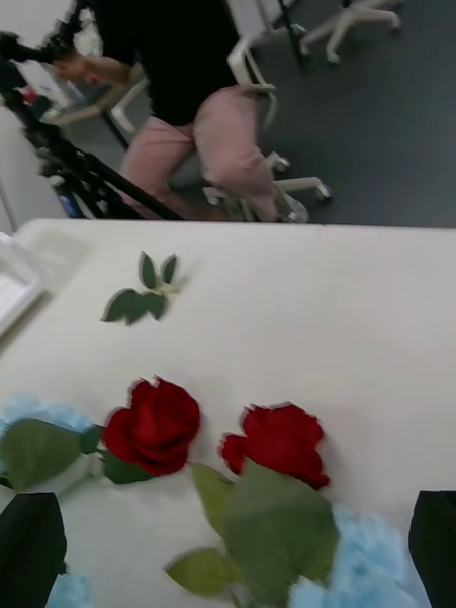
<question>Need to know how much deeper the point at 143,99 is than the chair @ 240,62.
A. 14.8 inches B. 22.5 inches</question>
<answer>A</answer>
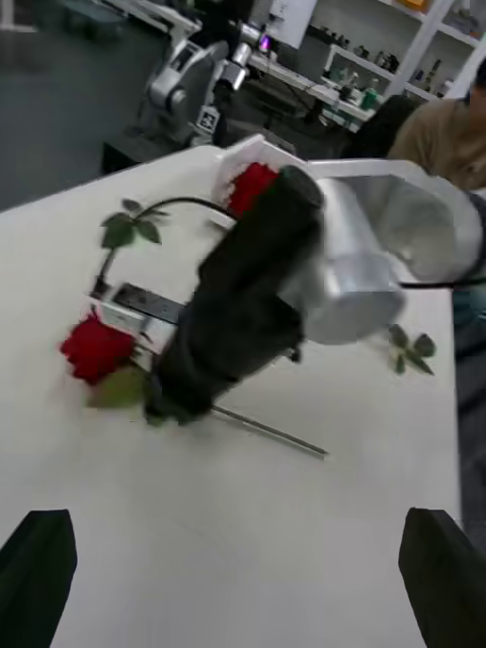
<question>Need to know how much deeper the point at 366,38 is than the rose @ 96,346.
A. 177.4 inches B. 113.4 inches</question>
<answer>A</answer>
